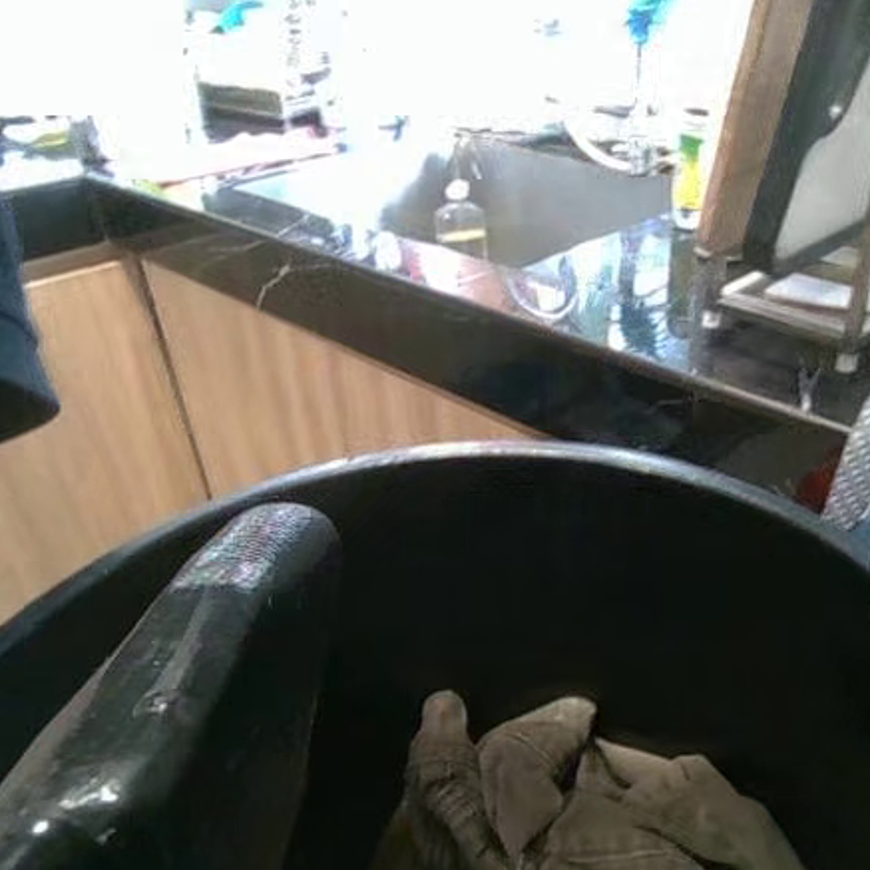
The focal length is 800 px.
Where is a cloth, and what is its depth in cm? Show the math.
Location: (610, 839)
Edges: (394, 815), (770, 819)
Size in the image = √((770 - 394)² + (819 - 815)²) = 376 px
Real size ≈ 15.7 cm
Distance from the camera = focal length · real size / size in the image = 800 · 15.7 / 376 = 33.4 cm
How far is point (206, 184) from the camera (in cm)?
105.3
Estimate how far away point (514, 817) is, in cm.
32.1
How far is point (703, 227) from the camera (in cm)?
49.2
